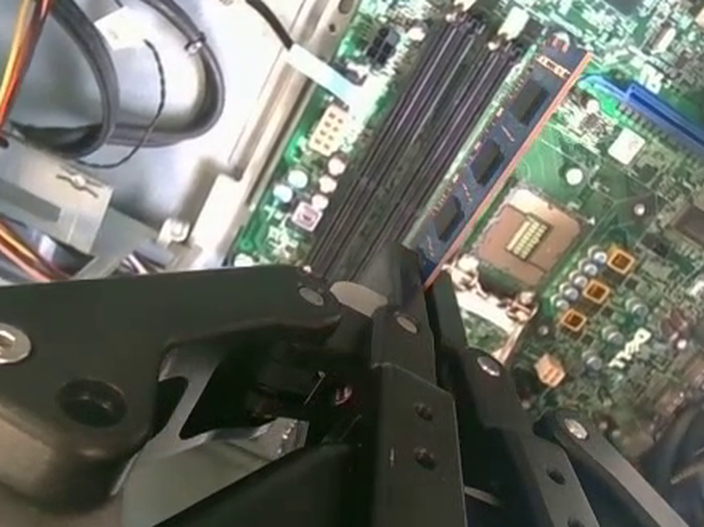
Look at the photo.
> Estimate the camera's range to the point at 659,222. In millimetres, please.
292 mm
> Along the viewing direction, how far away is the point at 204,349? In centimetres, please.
9.0 cm
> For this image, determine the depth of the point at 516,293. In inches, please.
12.2 in
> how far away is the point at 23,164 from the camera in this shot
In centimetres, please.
25.3 cm
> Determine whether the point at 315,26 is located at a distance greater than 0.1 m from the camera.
yes
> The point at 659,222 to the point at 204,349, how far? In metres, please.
0.264 m
